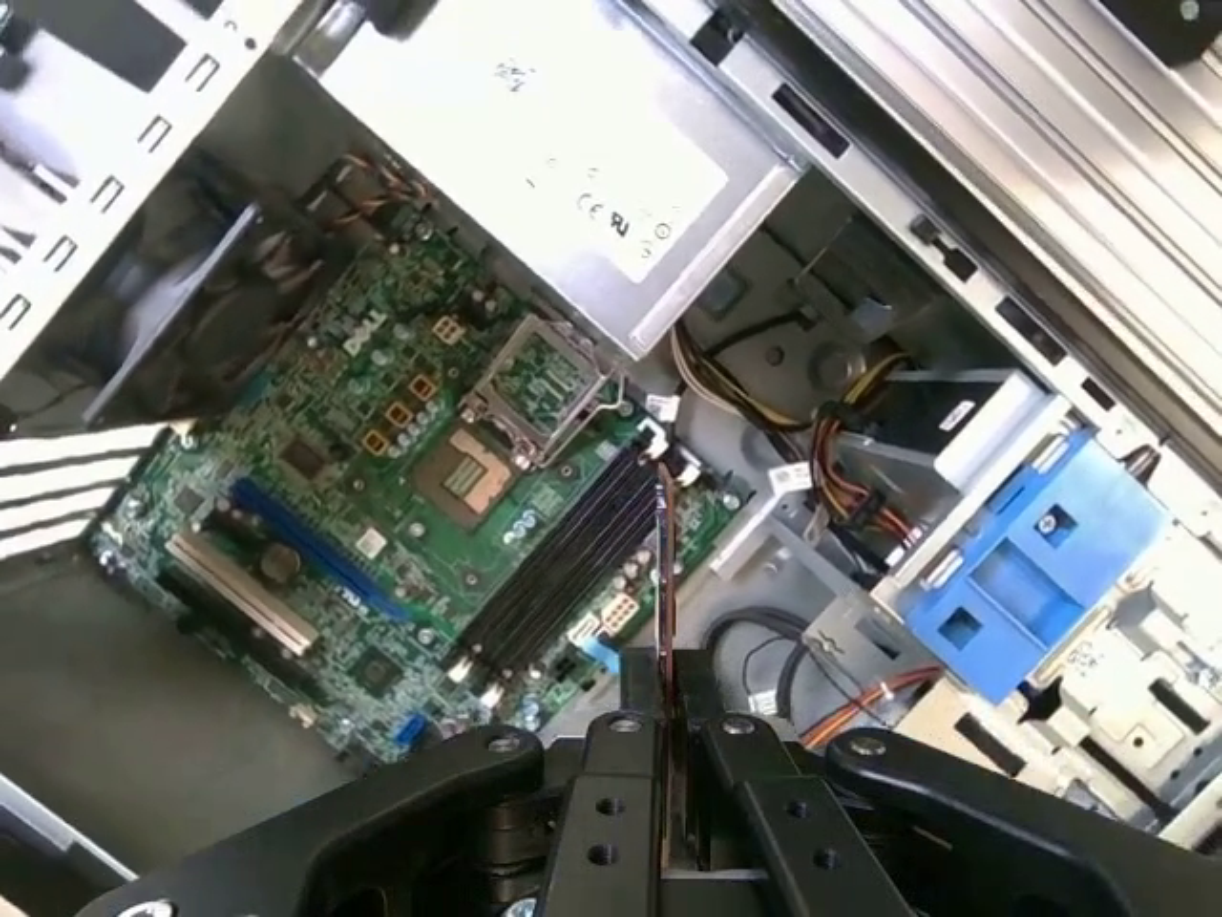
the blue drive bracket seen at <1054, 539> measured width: 45 millimeters.
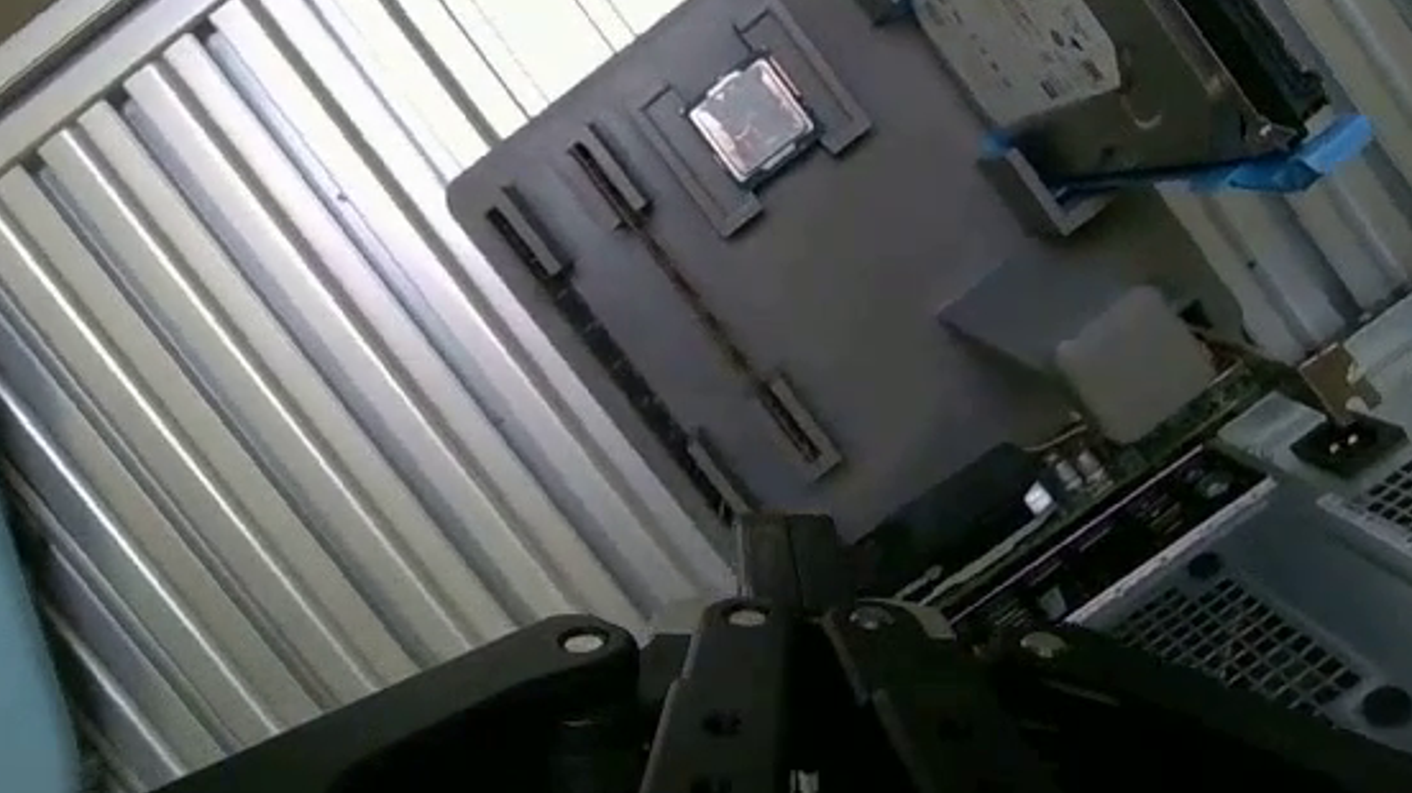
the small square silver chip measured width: 33 millimeters.
